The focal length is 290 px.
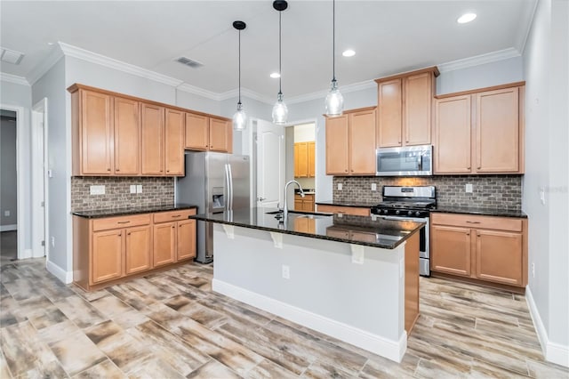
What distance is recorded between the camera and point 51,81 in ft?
13.0

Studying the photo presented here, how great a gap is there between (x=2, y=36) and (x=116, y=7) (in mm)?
1640

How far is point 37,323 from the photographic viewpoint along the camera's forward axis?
2.62 metres

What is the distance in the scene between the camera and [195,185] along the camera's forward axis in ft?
14.9

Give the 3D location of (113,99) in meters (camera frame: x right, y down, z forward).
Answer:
(-2.17, -1.14, 3.73)

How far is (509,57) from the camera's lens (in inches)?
144

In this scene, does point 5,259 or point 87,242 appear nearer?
point 87,242

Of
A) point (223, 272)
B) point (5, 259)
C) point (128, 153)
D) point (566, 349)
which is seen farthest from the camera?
point (5, 259)

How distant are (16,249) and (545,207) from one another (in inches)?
293

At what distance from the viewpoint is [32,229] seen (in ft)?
15.5

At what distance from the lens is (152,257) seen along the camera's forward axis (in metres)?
3.93

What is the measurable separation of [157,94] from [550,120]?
4687 millimetres

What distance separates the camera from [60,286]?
354 cm

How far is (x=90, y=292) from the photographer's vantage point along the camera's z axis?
3.33 m

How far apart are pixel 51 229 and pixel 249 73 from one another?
11.5 ft

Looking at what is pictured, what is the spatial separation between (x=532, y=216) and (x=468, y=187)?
1.18 m

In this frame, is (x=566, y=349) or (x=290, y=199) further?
(x=290, y=199)

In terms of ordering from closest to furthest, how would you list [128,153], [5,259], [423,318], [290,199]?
1. [423,318]
2. [128,153]
3. [5,259]
4. [290,199]

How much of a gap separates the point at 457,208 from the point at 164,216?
3.92 metres

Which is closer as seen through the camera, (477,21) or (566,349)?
(566,349)

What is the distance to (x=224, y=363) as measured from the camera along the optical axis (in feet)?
6.72

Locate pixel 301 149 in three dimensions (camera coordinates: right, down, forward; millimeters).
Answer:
(440, -1028, 7488)

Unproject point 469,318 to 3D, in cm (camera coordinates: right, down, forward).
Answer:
(168, 117, 267)
